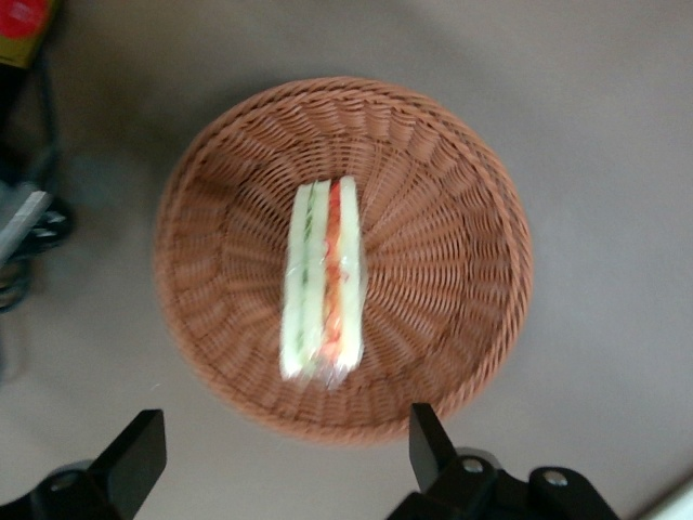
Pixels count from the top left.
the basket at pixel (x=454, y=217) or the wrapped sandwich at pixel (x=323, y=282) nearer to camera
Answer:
the wrapped sandwich
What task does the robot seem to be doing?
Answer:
picking or placing a sandwich
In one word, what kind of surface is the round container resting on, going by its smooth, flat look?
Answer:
table
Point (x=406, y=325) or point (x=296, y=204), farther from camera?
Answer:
point (x=406, y=325)
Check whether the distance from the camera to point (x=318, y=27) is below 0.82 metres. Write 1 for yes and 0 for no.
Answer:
1
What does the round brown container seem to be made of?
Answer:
woven wicker
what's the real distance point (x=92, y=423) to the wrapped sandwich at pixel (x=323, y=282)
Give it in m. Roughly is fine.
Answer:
0.34 metres
